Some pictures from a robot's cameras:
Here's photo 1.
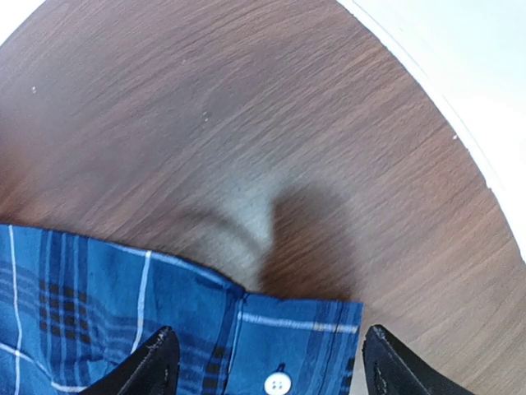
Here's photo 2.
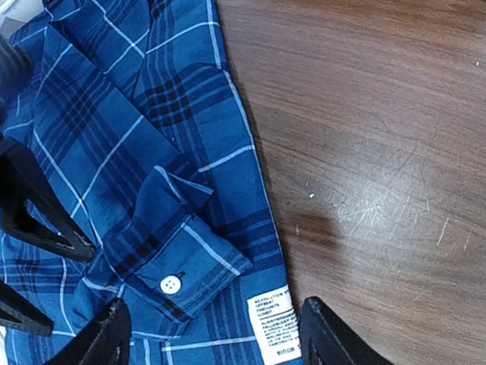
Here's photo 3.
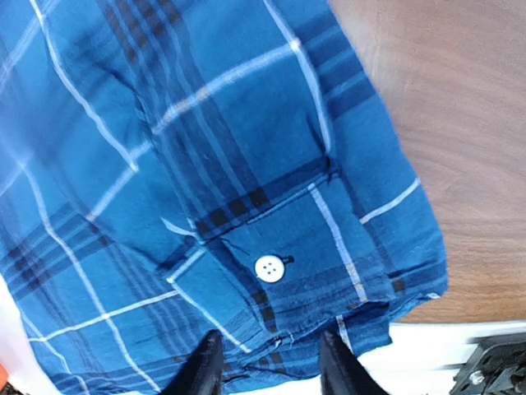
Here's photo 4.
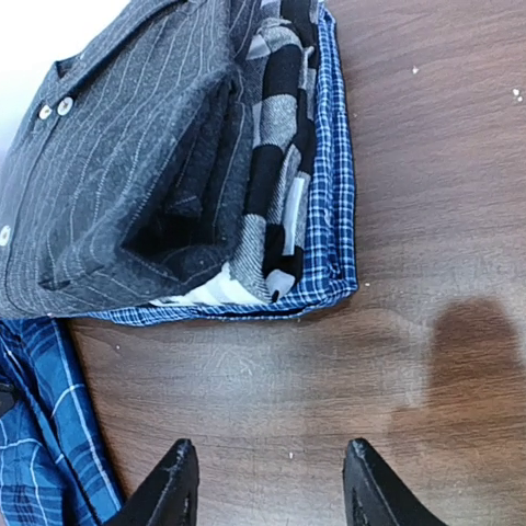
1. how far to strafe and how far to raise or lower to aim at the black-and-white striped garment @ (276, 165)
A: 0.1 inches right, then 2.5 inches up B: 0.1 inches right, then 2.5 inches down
A: 0.1 inches right, then 2.5 inches up
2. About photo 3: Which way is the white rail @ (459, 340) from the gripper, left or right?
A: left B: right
B: right
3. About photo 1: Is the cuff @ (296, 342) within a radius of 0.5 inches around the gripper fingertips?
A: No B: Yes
A: No
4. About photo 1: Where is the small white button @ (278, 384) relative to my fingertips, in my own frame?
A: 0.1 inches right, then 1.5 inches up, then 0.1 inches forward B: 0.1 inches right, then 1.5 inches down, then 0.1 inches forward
B: 0.1 inches right, then 1.5 inches down, then 0.1 inches forward
